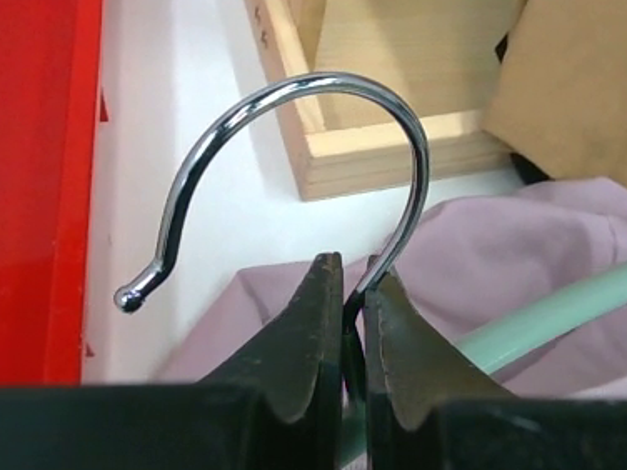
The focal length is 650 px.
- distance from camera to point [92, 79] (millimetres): 328
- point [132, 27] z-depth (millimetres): 448
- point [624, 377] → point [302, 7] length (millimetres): 275
